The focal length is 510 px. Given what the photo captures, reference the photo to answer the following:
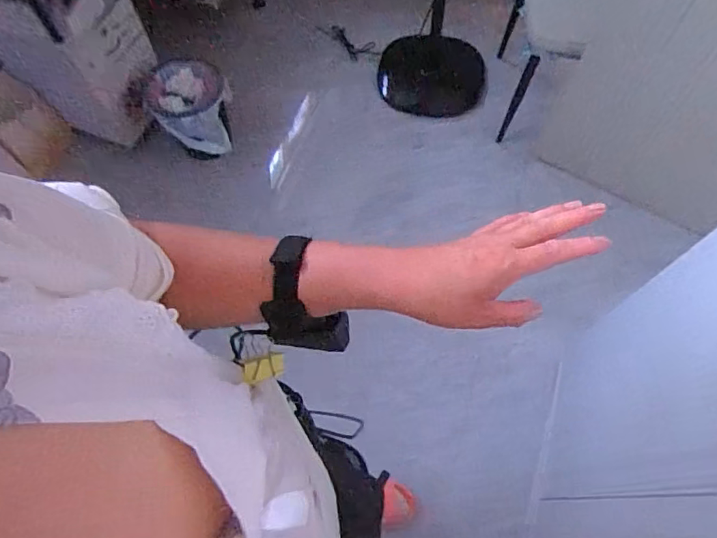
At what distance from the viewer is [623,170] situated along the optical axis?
1.557 meters

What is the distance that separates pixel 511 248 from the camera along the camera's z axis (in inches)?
14.89

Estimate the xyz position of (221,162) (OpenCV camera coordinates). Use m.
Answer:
(-0.498, -0.386, 1.852)

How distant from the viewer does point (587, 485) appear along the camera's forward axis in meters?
1.177

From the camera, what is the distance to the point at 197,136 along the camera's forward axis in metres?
1.665

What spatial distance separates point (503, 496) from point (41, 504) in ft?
4.258

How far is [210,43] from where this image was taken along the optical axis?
1685 mm

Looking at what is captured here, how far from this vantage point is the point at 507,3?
188.8 cm

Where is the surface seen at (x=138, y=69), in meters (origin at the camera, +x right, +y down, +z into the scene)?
(-0.675, -0.614, 1.565)

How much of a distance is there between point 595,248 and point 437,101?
65.08 inches

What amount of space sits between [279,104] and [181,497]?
1856 millimetres

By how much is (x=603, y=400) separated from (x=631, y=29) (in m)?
0.969

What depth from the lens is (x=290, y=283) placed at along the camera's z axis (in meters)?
0.394

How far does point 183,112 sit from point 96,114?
276mm

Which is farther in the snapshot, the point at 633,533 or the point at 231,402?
the point at 633,533

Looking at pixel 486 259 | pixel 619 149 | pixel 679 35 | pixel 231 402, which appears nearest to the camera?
pixel 231 402

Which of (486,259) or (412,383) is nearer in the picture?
(486,259)

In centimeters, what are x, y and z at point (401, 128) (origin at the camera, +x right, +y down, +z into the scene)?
(16.6, -53.9, 194.7)

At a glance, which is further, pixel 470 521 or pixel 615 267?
pixel 615 267

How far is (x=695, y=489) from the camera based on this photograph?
101.6 cm

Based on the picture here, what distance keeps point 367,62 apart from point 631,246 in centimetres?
118.8

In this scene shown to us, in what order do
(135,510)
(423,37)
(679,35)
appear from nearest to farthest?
(135,510)
(679,35)
(423,37)

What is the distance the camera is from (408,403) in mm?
1503
